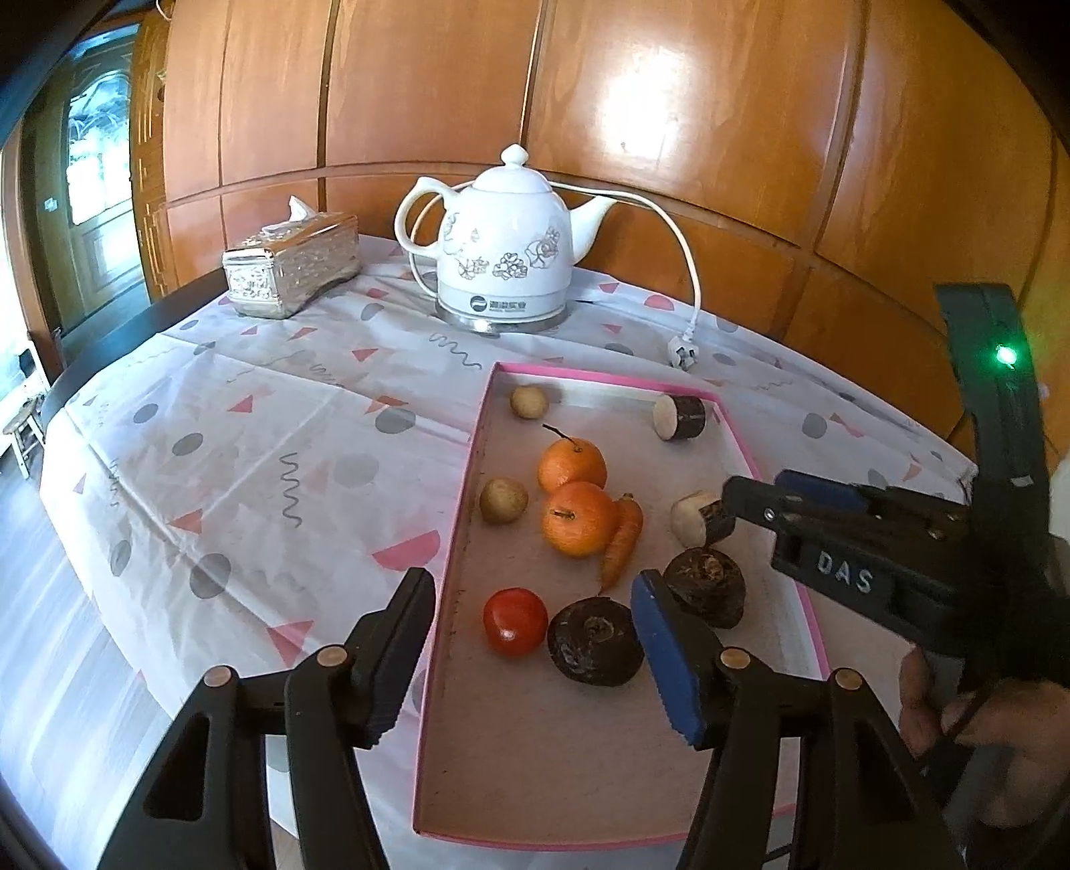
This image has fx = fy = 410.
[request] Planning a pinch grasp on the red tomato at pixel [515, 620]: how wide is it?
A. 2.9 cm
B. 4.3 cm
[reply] A. 2.9 cm
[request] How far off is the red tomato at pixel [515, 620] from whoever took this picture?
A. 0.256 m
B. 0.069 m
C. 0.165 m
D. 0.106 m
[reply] C. 0.165 m
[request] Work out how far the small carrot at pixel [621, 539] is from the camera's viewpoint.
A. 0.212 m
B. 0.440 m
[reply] A. 0.212 m
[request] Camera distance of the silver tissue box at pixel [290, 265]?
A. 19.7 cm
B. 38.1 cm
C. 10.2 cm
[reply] B. 38.1 cm
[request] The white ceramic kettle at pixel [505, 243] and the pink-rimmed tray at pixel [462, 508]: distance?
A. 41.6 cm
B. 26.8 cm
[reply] B. 26.8 cm
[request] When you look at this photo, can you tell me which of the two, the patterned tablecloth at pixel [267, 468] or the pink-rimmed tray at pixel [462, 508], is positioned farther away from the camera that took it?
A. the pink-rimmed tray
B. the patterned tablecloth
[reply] B. the patterned tablecloth
